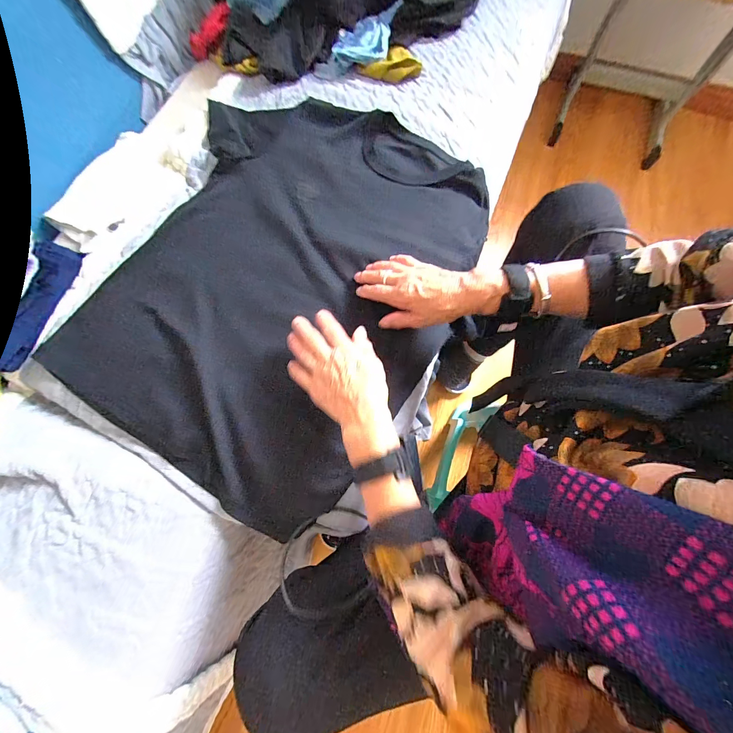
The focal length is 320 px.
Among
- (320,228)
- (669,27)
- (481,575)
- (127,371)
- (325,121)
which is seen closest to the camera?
(481,575)

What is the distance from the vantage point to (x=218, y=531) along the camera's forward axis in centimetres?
42.6

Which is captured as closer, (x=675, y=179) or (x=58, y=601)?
(x=58, y=601)

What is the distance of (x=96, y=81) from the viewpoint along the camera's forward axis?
1.861 feet

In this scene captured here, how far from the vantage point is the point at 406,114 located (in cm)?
58.3

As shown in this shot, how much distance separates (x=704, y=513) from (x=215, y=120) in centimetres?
79.7

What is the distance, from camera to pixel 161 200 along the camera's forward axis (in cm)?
53.8

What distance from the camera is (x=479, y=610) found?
0.242 meters

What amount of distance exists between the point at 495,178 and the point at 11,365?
900 millimetres

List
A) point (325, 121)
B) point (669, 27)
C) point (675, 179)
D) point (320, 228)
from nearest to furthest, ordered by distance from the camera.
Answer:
point (320, 228), point (325, 121), point (669, 27), point (675, 179)

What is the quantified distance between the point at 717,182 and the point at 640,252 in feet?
4.634

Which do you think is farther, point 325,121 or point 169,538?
point 325,121

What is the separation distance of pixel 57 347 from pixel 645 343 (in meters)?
0.681

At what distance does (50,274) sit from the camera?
45.3 centimetres

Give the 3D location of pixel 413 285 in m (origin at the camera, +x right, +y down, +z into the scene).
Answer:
(0.060, -0.104, 0.402)

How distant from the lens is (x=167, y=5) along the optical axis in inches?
24.14

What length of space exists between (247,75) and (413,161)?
397 mm

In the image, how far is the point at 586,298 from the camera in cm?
36.0

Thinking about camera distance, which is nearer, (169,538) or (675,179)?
(169,538)

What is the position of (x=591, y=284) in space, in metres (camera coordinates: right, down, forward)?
(0.251, -0.092, 0.352)

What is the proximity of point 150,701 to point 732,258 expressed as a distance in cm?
75.2

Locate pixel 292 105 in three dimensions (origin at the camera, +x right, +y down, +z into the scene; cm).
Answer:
(-14.3, -50.5, 61.1)

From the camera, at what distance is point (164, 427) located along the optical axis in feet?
1.373
